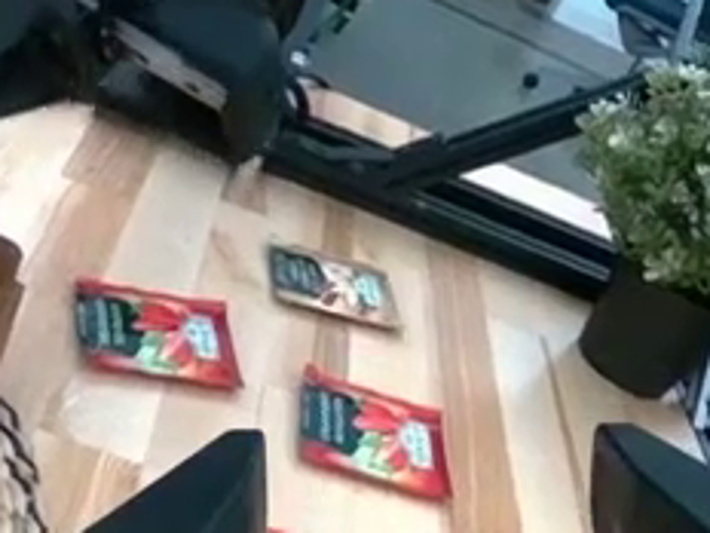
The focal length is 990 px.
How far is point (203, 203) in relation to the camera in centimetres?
59.1

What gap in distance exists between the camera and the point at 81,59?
0.333 m

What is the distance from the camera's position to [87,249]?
501 mm

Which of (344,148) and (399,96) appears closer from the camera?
(344,148)

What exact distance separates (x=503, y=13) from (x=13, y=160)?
390.2cm

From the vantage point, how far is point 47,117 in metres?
0.595

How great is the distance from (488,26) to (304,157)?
3.660 meters

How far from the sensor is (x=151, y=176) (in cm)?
58.8

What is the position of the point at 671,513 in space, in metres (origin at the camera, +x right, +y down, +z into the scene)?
(0.027, 0.021, 0.085)

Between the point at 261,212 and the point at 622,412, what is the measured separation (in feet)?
0.819

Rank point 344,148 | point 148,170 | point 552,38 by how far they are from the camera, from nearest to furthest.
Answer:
point 148,170
point 344,148
point 552,38

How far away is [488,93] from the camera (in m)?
3.569

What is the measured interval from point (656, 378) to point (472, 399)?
145mm

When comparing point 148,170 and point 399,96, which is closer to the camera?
point 148,170

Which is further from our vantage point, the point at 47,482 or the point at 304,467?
the point at 304,467

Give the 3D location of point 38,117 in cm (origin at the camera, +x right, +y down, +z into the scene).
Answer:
(-18.8, -8.8, 59.0)

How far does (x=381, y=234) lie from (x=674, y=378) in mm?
206

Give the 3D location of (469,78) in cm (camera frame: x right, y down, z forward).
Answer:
(41.3, -67.6, 361.5)

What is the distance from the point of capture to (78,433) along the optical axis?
0.392 m

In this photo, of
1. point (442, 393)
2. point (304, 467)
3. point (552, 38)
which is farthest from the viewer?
point (552, 38)

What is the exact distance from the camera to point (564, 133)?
0.643m

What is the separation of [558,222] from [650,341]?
0.584ft

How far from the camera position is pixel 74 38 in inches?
12.69
